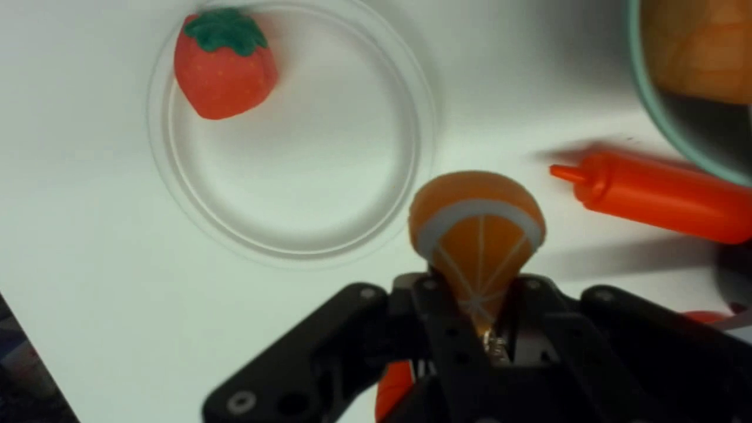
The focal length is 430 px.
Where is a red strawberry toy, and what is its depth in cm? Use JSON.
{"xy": [225, 76], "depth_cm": 21.8}
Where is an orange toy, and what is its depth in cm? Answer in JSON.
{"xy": [477, 235], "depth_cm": 13.6}
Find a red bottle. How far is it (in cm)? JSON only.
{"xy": [664, 194], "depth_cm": 23.8}
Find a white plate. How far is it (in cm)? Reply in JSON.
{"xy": [294, 182], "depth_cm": 28.4}
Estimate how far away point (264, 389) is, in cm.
8.7
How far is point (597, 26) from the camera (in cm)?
23.0
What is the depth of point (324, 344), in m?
0.10
